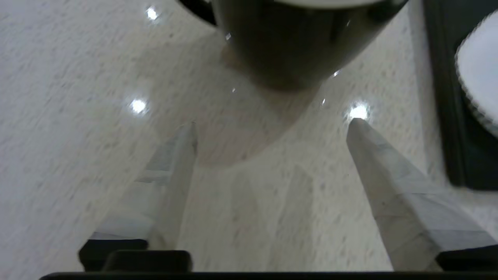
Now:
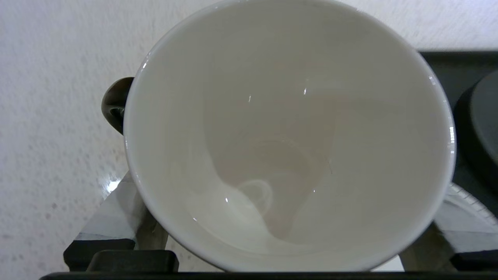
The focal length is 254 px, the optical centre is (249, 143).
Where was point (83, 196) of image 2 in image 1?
[185, 31]
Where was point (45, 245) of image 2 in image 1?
[159, 71]
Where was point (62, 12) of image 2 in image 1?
out of view
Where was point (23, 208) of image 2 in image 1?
[129, 39]
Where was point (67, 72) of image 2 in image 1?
out of view
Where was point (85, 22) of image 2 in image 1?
out of view
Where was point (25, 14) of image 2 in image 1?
out of view
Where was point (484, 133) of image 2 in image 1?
out of view
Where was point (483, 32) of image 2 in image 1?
out of view
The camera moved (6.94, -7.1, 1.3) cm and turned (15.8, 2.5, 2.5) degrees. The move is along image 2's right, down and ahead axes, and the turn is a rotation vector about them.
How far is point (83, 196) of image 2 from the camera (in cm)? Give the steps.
In image 1: (185, 31)
Lens distortion: small
Corrected for the turn = (185, 31) rotated by (-15.8, -2.5, -2.5) degrees = (175, 109)
Disparity in x = 175 - 83 = 92 px
Pixels from centre = 175 - 249 = -74 px
Depth = (focal length * move right - pixels from centre * move ahead) / disparity = (254 * 6.94 - (-74) * 1.3) / 92 = (1762.76 - (-96.2)) / 92 = 1858.96 / 92 = 20.2 cm
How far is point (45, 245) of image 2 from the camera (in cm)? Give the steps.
In image 1: (159, 71)
Lens distortion: small
Corrected for the turn = (159, 71) rotated by (-15.8, -2.5, -2.5) degrees = (148, 146)
Disparity in x = 148 - 45 = 103 px
Pixels from centre = 148 - 249 = -101 px
Depth = (focal length * move right - pixels from centre * move ahead) / disparity = (254 * 6.94 - (-101) * 1.3) / 103 = (1762.76 - (-131.3)) / 103 = 1894.06 / 103 = 18.4 cm
